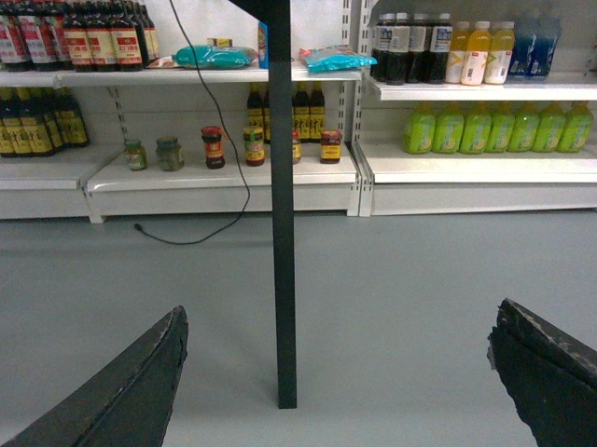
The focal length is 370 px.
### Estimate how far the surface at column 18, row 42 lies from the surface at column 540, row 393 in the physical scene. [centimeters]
155.0 centimeters or so.

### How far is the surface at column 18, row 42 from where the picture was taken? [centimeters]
It's 115.1 centimeters away.

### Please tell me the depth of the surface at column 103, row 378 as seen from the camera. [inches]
Depth: 2.9 inches.

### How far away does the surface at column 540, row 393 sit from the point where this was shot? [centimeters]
That's 8.1 centimeters.

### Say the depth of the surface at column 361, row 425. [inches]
About 26.9 inches.

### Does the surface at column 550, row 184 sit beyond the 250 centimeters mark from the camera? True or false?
False

